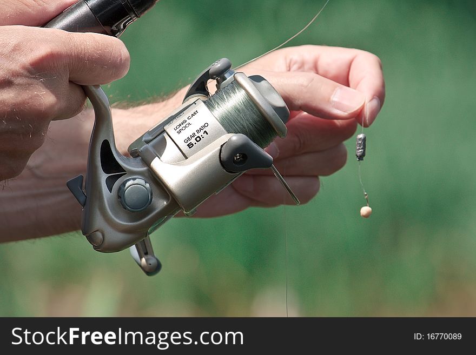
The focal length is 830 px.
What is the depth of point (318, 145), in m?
0.56
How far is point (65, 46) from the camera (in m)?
0.38
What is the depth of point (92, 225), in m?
0.40
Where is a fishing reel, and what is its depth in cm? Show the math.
Pixel: (176, 159)
Opposite edges: (81, 226), (275, 89)
Apparent size = sqrt((275 - 81)^2 + (226 - 89)^2) = 237 px
True size: about 11.5 cm
Distance = focal length * true size / apparent size = 830 * 11.5 / 237 = 40.3 cm
